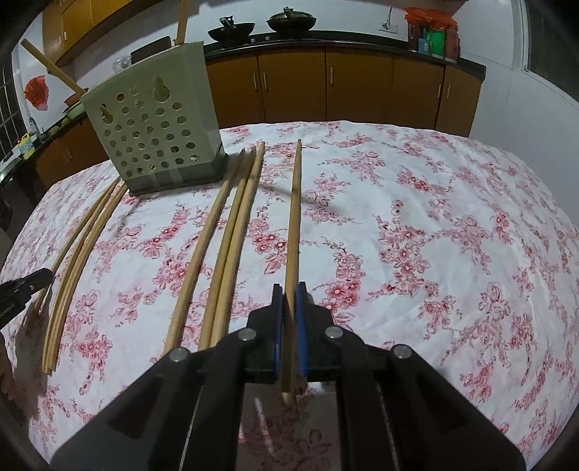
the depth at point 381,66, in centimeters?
The range from the camera to point 381,66 is 93.2 centimeters.

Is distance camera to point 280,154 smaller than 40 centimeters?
Yep.

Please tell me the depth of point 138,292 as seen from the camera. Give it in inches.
The distance between the lens and point 138,292 is 5.4 inches.

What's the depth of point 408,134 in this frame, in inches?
From where the picture was taken, point 408,134 is about 11.2 inches away.

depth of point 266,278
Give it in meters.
Along the camera's viewing axis, point 266,278 is 0.141 meters out.

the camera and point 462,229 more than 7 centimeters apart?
Yep.

